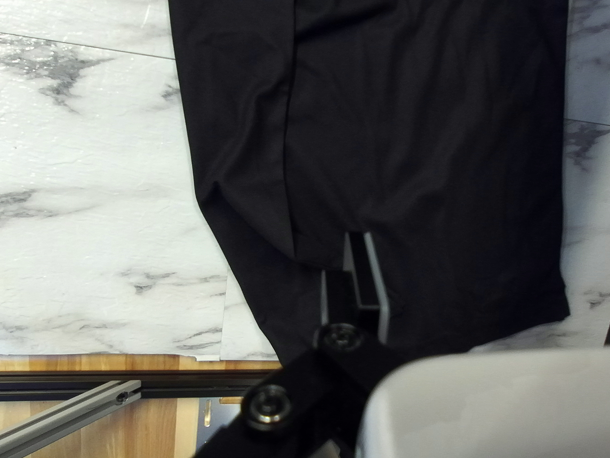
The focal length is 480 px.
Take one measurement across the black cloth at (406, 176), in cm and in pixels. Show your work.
Physical size ≈ 37.7 cm
Opposite edges: (194, 177), (561, 176)
Size in the image = √((561 - 194)² + (177 - 176)²) = 367 px
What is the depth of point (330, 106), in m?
0.44
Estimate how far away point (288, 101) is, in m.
0.43
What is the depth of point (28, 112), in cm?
39.1
